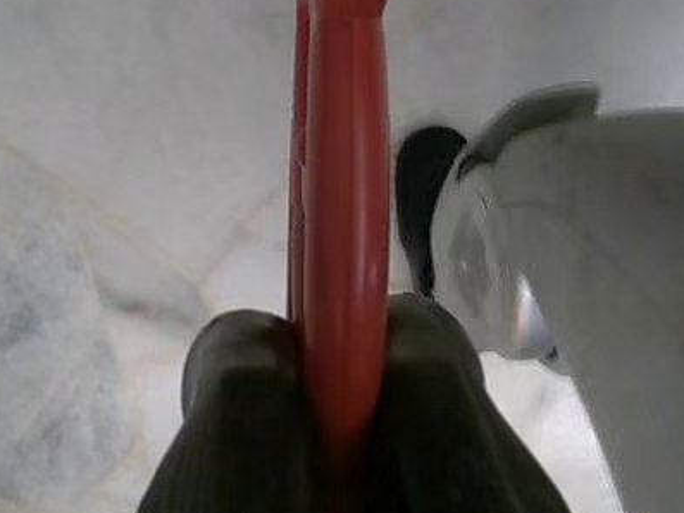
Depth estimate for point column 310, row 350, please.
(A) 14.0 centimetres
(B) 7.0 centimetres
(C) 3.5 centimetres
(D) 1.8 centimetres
B

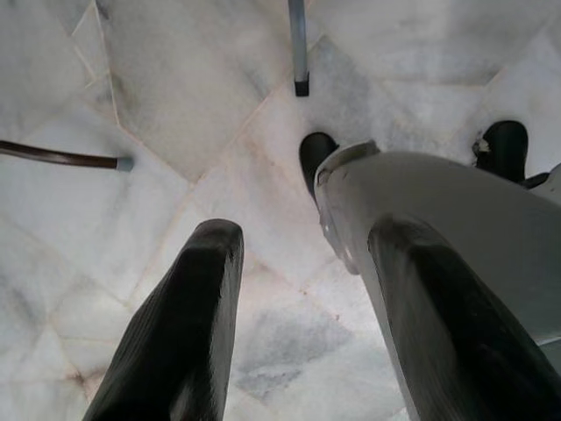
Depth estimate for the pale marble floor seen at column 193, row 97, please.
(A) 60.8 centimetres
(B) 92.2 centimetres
A

